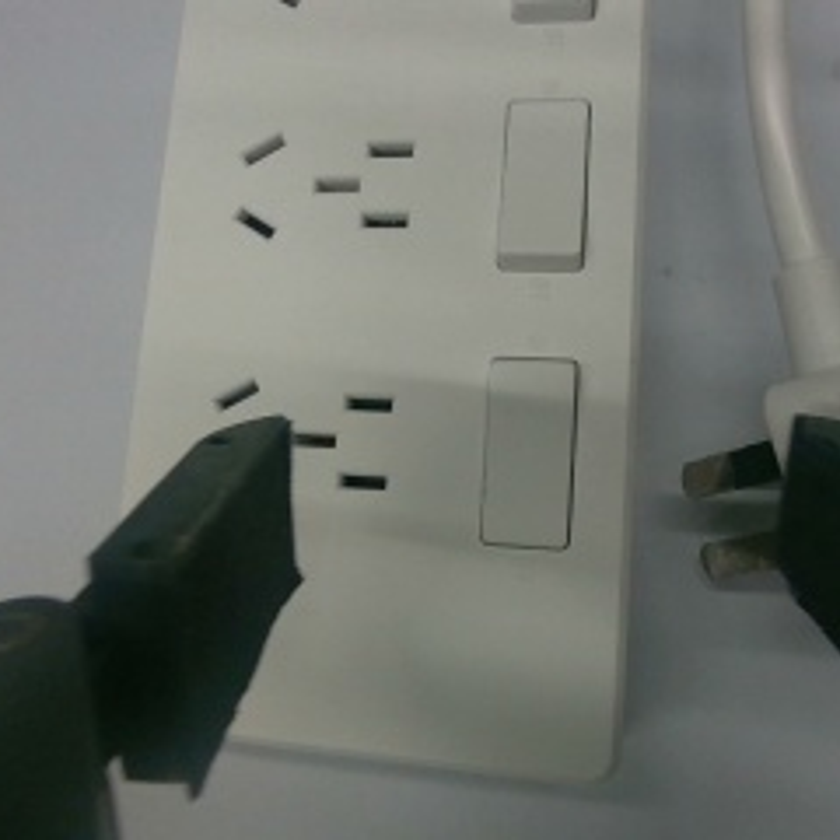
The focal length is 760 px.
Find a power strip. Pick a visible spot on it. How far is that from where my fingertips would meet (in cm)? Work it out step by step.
Where the fingertips would meet: at (527, 463), depth ≈ 11.2 cm
Power strip: at (393, 292), depth ≈ 12.6 cm
Ahead = object depth - fingertip depth = 12.6 - 11.2 = 1.4 cm
Right of the fingertips ≈ -2.1 cm
Down from the fingertips ≈ -2.8 cm
Straight-line distance = sqrt(ahead^2 + right^2 + down^2) = sqrt(1.4^2 + (-2.1)^2 + (-2.8)^2) = 3.8 cm
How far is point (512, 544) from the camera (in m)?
0.12
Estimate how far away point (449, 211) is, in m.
0.13
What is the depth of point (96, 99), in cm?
17.2
